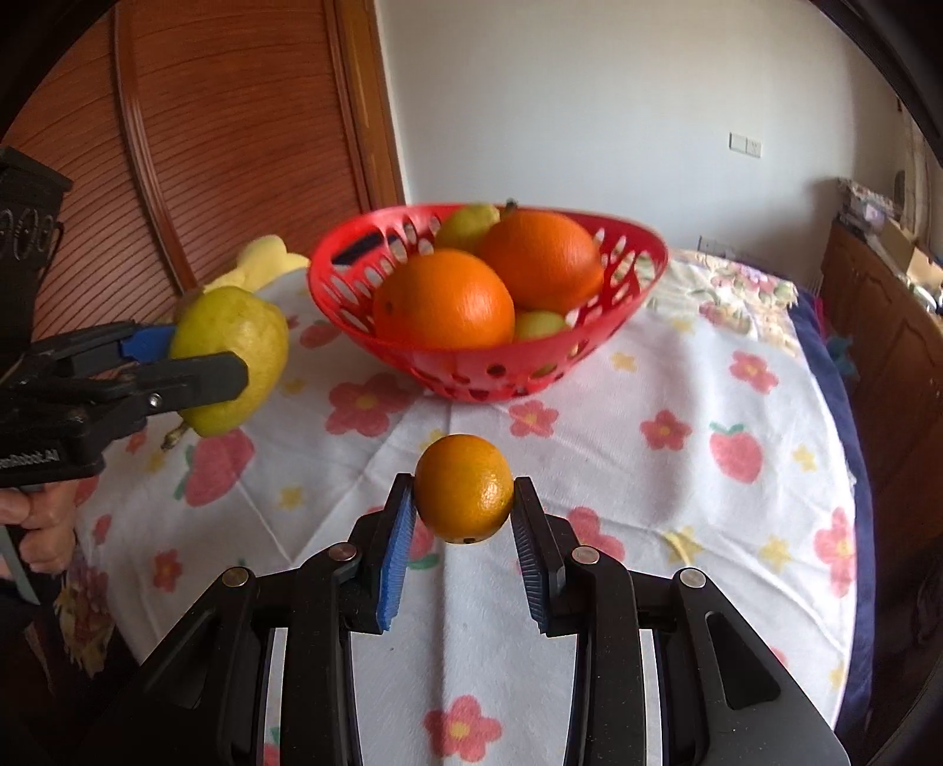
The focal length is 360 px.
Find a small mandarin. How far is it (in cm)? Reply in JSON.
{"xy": [463, 487], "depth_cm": 10.2}
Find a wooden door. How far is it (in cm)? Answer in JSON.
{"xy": [235, 118], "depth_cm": 58.2}
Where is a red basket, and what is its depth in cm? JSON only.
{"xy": [488, 367], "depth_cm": 17.7}
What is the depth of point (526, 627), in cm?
14.7
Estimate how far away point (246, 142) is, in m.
0.644
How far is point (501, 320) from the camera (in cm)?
20.4
